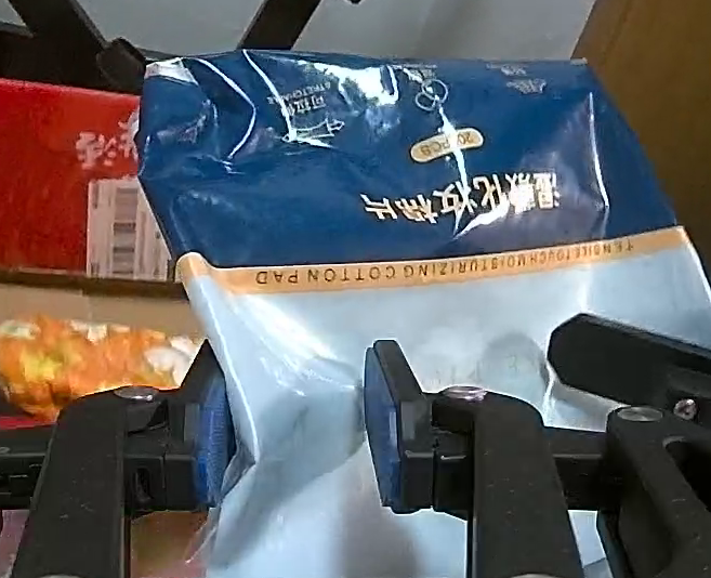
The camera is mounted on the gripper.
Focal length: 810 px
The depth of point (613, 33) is 73.7 centimeters.
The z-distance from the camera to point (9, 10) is 97.9 centimeters.
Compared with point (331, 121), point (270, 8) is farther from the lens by 81.3 centimeters.
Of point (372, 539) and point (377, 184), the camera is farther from point (377, 184).
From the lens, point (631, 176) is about 20.6 centimeters away.
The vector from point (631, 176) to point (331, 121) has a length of 8.4 centimeters.
